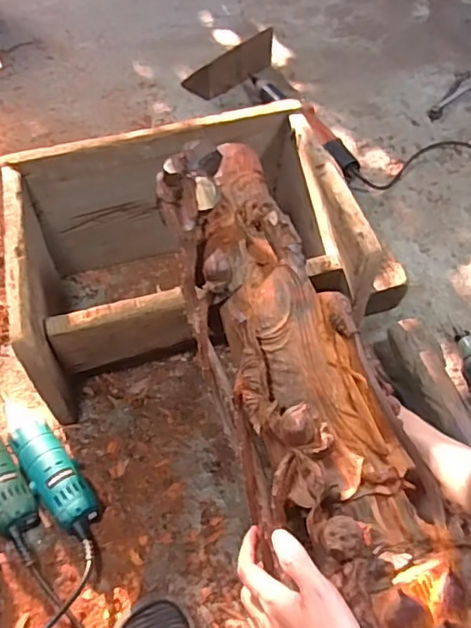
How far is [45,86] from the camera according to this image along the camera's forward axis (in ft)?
4.10

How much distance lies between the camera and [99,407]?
762 mm

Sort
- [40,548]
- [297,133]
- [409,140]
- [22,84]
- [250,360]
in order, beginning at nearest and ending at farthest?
[250,360]
[40,548]
[297,133]
[409,140]
[22,84]

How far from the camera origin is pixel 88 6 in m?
1.40

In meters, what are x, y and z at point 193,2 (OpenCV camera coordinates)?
(-0.112, -0.826, 1.436)

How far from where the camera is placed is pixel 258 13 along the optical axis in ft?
4.67

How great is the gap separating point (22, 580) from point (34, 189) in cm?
48.9

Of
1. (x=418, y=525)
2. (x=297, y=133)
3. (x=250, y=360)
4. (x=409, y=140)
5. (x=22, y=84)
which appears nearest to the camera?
(x=250, y=360)

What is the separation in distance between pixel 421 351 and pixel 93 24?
1.17 m

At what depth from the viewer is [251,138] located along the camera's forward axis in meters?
0.78

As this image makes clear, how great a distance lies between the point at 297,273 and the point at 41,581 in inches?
18.00

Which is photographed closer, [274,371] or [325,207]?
[274,371]

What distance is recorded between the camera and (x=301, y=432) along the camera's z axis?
45.9 cm

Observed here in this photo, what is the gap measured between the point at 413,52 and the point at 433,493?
1.14 meters

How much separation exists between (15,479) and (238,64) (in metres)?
0.97

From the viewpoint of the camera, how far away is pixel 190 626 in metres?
0.58

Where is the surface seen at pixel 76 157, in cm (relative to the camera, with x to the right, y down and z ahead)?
(-21.5, -21.1, 73.4)

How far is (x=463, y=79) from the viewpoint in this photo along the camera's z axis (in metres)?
1.23

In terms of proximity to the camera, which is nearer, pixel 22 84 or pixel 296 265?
pixel 296 265

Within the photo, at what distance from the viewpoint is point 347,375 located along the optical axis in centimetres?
53.1

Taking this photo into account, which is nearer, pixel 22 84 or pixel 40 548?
pixel 40 548

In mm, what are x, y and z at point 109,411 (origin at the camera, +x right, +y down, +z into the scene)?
(-175, 135, 759)

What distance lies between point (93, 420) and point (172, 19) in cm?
110.0
